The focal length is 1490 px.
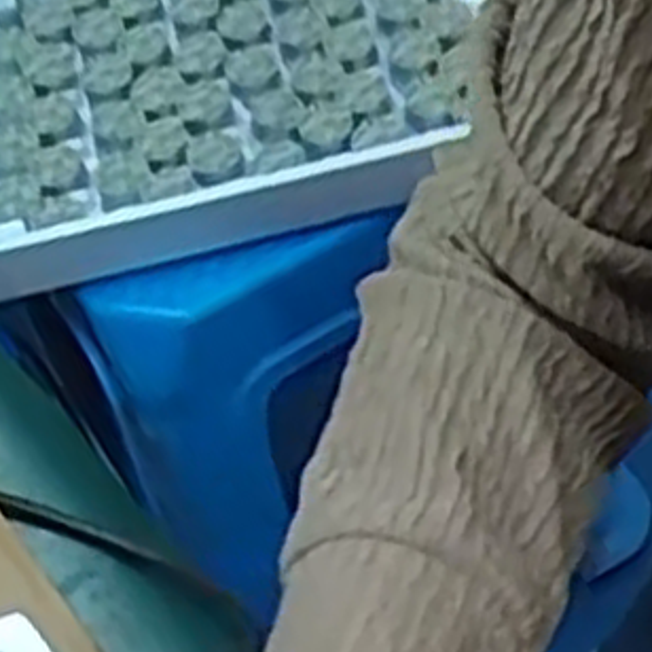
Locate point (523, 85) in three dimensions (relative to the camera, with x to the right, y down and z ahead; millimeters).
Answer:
(48, -58, 366)

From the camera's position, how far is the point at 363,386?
0.392 metres

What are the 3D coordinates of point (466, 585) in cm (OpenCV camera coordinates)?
(3.3, 6.2, 35.0)

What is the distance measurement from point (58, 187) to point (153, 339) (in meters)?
0.102

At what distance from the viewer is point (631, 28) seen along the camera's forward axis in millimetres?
315

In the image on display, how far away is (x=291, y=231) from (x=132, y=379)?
133 mm

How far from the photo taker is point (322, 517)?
0.367m

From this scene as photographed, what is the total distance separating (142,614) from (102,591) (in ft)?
0.055

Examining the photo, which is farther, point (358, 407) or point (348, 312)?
point (348, 312)

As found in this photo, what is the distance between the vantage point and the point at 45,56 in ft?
3.166

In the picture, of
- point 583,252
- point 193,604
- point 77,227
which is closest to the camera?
point 583,252

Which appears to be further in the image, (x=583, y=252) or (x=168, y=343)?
(x=168, y=343)

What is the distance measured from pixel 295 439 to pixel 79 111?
23.8cm

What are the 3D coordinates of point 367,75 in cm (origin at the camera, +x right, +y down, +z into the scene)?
(2.6, -14.9, 91.9)

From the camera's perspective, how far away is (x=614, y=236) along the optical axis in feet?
1.192

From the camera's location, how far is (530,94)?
362 millimetres

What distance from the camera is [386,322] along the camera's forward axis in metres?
0.400

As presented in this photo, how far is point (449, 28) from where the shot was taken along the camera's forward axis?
36.44 inches

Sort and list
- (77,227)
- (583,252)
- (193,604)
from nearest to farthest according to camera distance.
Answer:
1. (583,252)
2. (193,604)
3. (77,227)

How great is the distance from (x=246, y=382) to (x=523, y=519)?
55.6cm

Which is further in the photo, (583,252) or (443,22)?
(443,22)

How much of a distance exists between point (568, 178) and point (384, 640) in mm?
119

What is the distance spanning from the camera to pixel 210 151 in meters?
0.899
